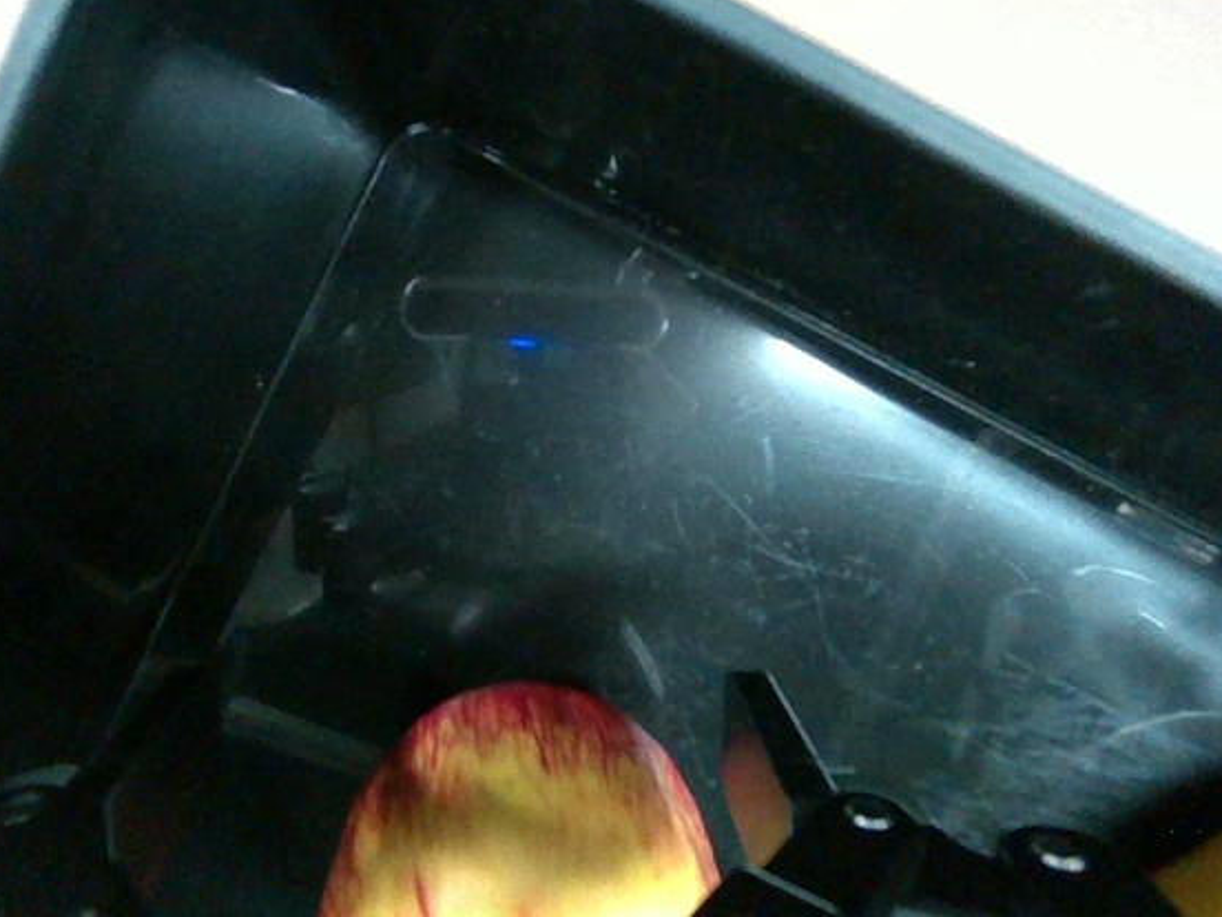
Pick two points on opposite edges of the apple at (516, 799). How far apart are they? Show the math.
Physical span ≈ 5.5 cm
Opposite edges: (357, 799), (691, 799)
Apparent span = 691 − 357 = 334 px
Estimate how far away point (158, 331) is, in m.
0.118
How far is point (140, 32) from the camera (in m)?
0.084
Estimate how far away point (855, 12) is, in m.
0.164
